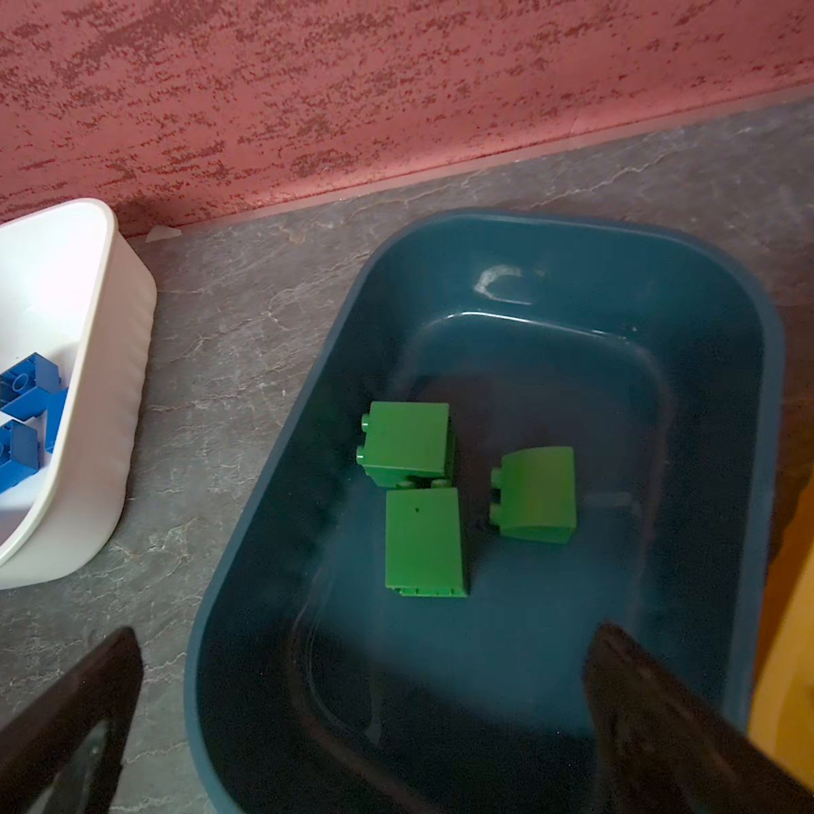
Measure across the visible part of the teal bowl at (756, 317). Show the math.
Actual size ≈ 17.0 cm
Edge pixels: (249, 501), (767, 551)
Size in pixels = √((767 - 249)² + (551 - 501)²) = 520 px
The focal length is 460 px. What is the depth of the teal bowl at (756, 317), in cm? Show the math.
Distance = focal length × actual size / size in pixels = 460 × 17.0 / 520 = 15.0 cm
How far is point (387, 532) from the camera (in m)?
0.20
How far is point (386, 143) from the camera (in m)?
0.35
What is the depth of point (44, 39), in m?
0.29
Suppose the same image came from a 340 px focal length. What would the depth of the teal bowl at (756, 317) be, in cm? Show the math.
Distance = focal length × actual size / size in pixels = 340 × 17.0 / 520 = 11.1 cm
